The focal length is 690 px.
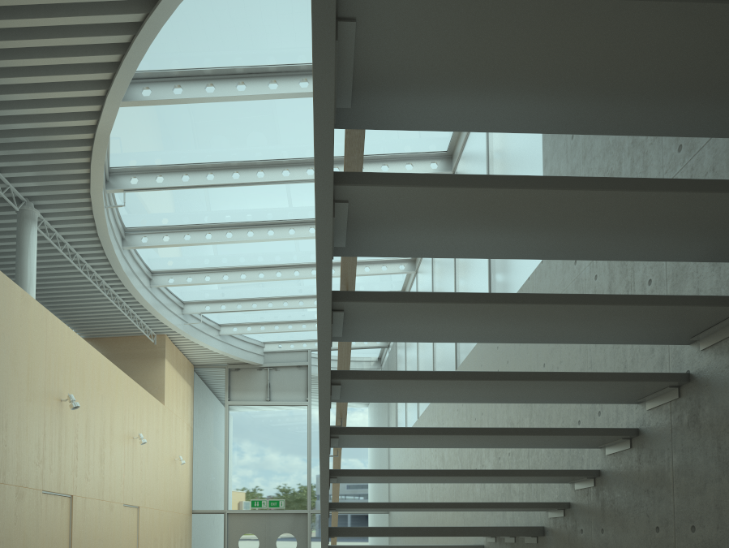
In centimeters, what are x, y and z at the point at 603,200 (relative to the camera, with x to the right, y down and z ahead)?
(69, -20, 215)

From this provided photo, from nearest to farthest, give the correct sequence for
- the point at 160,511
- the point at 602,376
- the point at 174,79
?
the point at 602,376, the point at 174,79, the point at 160,511

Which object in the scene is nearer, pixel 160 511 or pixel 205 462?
pixel 160 511

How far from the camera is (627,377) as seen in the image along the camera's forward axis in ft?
9.56

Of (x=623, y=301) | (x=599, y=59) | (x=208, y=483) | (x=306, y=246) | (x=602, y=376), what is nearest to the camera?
(x=599, y=59)

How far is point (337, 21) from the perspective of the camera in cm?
173

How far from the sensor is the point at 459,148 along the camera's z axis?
28.8ft

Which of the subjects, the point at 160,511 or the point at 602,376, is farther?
the point at 160,511

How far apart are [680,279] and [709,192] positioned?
1.12 m

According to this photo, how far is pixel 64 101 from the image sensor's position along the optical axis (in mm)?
6811

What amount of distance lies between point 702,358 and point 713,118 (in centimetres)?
115

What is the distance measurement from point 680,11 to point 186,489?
15.0 m

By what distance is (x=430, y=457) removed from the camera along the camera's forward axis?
32.0 feet

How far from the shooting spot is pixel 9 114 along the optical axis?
6818mm

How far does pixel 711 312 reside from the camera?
2577mm

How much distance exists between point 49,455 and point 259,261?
5245 millimetres

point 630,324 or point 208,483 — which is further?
point 208,483

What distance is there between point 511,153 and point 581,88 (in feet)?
14.9

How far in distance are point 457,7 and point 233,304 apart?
12442 millimetres

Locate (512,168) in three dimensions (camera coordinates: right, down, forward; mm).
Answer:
(1238, -831, 6359)

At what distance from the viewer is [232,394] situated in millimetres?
16606

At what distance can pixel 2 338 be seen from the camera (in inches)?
270

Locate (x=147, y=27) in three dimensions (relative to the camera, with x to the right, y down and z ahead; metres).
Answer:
(-1.62, -1.75, 5.94)
